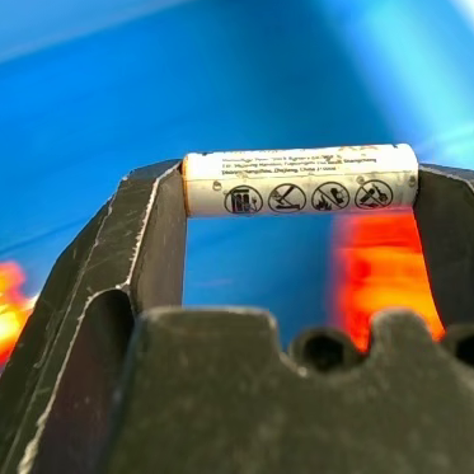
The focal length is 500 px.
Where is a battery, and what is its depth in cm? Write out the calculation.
Position in the image: (299, 182)
Endpoints: (185, 185), (417, 176)
Size in pixels = sqrt((417 - 185)**2 + (185 - 176)**2) = 232 px
Physical size ~ 4.6 cm
Distance = focal length * physical size / size in pixels = 500 * 4.6 / 232 = 9.9 cm
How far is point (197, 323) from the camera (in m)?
0.06
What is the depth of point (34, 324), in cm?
5.9
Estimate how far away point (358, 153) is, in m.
0.10
